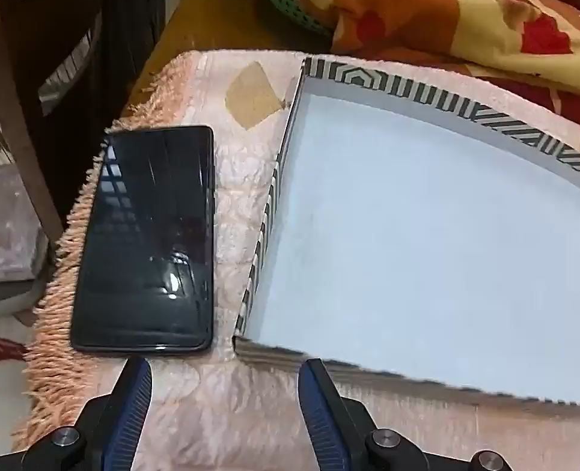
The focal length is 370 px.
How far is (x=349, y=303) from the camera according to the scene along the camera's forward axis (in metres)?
0.194

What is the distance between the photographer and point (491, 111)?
26.0 cm

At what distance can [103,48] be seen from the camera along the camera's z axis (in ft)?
1.412

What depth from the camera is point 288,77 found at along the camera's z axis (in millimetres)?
284

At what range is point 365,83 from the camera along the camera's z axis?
0.265 meters

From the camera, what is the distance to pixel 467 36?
284 mm

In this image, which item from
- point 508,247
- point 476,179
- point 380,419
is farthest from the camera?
point 476,179

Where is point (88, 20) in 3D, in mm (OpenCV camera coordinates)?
(-205, -248, 315)

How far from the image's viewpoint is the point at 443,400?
0.545 feet

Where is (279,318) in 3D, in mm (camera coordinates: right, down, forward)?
(-5, 42, 184)

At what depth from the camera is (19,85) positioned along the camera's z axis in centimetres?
21.1

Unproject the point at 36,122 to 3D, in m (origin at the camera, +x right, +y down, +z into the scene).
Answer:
(-0.211, -0.106, 0.255)

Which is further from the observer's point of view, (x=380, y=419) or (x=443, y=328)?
(x=443, y=328)

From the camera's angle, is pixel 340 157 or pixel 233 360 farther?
pixel 340 157

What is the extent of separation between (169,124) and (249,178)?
77 millimetres

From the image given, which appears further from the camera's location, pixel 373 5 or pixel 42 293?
pixel 42 293

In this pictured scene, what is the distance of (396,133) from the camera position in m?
0.275

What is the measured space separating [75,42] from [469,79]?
1.256ft

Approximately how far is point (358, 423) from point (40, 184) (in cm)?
35.5

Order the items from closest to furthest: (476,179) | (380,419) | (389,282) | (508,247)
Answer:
(380,419) < (389,282) < (508,247) < (476,179)

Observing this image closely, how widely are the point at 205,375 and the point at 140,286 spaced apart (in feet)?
0.189

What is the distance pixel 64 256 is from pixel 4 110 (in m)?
0.152

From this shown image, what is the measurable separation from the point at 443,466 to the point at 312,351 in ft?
0.358
